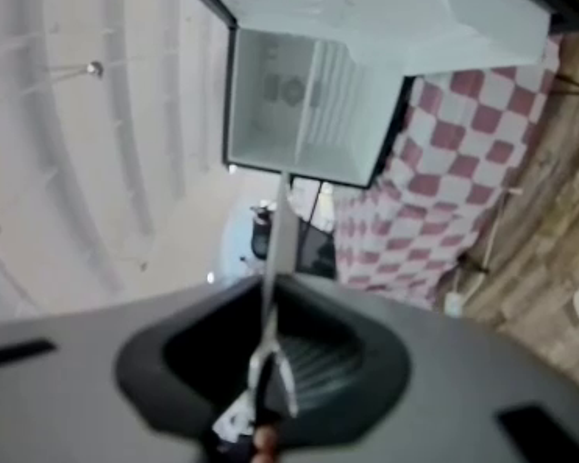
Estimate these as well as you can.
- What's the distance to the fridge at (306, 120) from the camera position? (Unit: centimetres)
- 70 cm
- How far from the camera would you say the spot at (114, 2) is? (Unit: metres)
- 1.54 m
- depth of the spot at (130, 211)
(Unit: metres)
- 3.58 m
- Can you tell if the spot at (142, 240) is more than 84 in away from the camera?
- yes
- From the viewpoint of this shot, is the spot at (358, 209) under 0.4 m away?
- no
